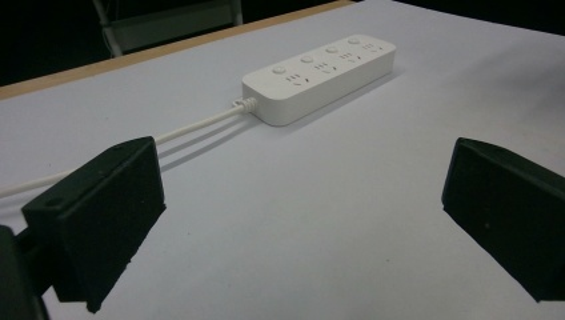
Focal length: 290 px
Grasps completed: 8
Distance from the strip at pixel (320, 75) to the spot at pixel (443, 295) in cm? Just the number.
22.5
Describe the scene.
A white power strip with a white cord lies on a pale tabletop with a wooden edge. Two dark gripper fingers reach in from the left and right sides. The background beyond the table is dark.
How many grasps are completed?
8 grasps are completed.
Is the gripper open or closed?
The gripper is open.
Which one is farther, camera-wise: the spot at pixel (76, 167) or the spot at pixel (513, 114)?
spot at pixel (513, 114)
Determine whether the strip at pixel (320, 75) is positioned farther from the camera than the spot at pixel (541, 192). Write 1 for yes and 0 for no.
1
